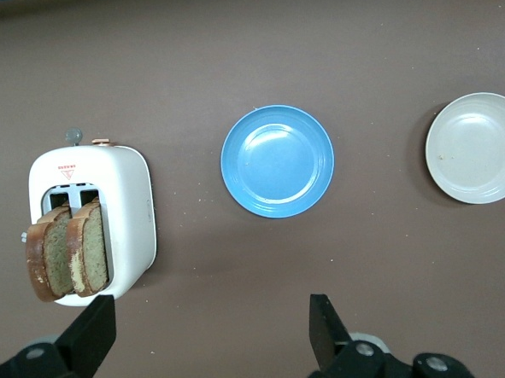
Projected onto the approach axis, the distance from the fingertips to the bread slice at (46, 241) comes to 218 millimetres.
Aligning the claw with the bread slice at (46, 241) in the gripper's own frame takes 210 millimetres left and 33 millimetres down.
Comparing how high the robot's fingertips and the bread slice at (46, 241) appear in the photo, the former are lower.
